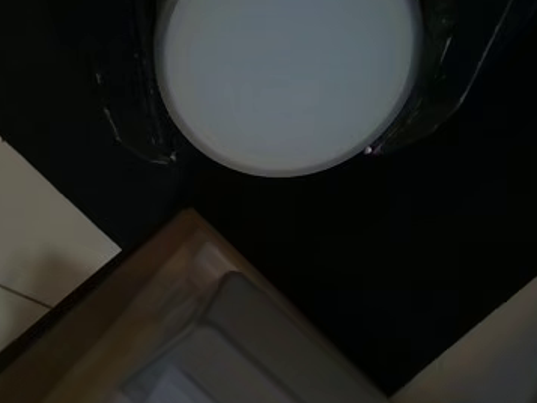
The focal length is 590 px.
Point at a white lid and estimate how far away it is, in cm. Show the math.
Pixel: (289, 29)
Endpoints: (158, 48), (417, 48)
Apparent size = 417 - 158 = 259 px
Real size ~ 3.2 cm
Distance = focal length * real size / apparent size = 590 * 3.2 / 259 = 7.3 cm
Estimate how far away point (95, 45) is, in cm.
7.8
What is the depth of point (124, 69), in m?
0.081
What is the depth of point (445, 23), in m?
0.077
